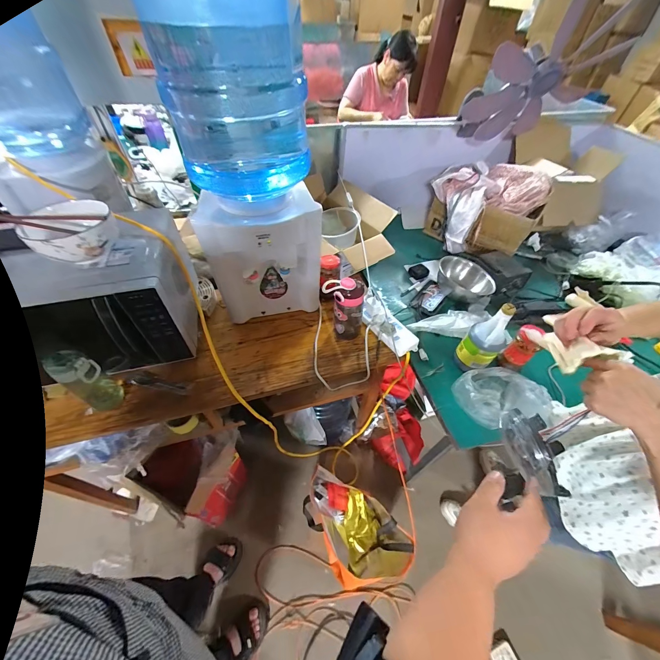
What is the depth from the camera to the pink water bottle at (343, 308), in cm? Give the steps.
Opposite edges: (344, 277), (344, 340)
Real size parallel to the image plane ≈ 17.1 cm
Apparent size = 340 - 277 = 63 px
Focal length ≈ 290 px
Distance = focal length * real size / apparent size = 290 * 17.1 / 63 = 78.7 cm
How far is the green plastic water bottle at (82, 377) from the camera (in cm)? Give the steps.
Opposite edges: (47, 354), (119, 407)
Real size parallel to the image plane ≈ 20.3 cm
Apparent size = sqrt((119 - 47)^2 + (407 - 354)^2) = 89 px
Distance = focal length * real size / apparent size = 290 * 20.3 / 89 = 66.1 cm
